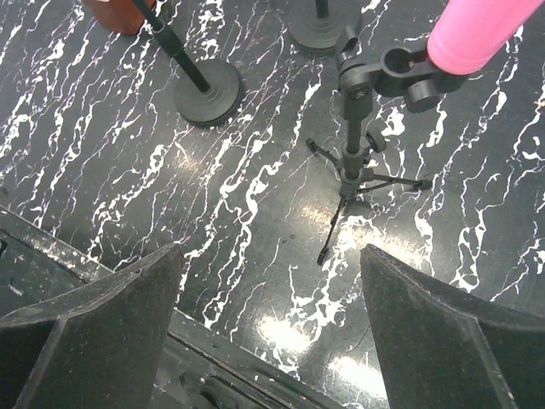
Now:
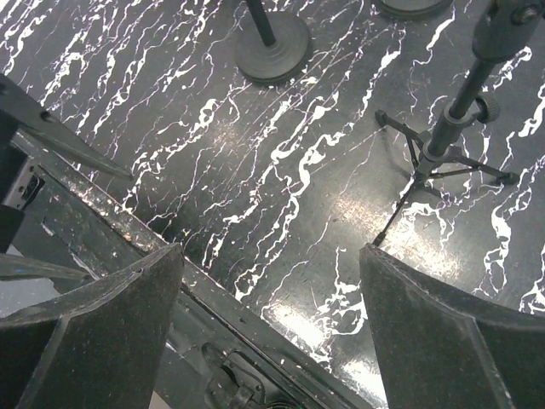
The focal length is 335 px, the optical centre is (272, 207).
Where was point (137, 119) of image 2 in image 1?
[91, 172]
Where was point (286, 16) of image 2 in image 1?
[216, 63]
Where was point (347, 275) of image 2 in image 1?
[302, 290]
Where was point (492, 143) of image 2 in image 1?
[407, 155]
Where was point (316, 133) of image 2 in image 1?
[257, 165]
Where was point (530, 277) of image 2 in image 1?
[452, 266]
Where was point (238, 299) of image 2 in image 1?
[208, 327]
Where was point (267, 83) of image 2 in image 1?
[208, 125]
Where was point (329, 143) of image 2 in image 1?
[270, 173]
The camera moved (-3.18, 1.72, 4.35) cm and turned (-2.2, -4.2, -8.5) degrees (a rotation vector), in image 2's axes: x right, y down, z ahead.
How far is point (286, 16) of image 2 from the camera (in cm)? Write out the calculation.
Match in image 1: (216, 63)
Lens distortion: small
With the camera's turn undone = (216, 63) rotated by (2.2, 4.2, 8.5) degrees = (263, 44)
Disparity in y = 44 - 16 = 28 px
Pixels from centre = 44 - 207 = -163 px
Depth = (focal length · move down - pixels from centre · move ahead) / disparity = (335 · 1.72 - (-163) · 4.35) / 28 = (576.2 - (-709.05)) / 28 = 1285.25 / 28 = 45.9 cm
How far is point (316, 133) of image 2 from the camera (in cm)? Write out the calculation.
Match in image 1: (257, 165)
Lens distortion: small
With the camera's turn undone = (257, 165) rotated by (2.2, 4.2, 8.5) degrees = (289, 152)
Disparity in x = 289 - 316 = -27 px
Pixels from centre = 289 - 272 = 17 px
Depth = (focal length · move right - pixels from centre · move ahead) / disparity = (335 · (-3.18) - 17 · 4.35) / (-27) = (-1065.3 - 73.95) / (-27) = -1139.25 / (-27) = 42.2 cm
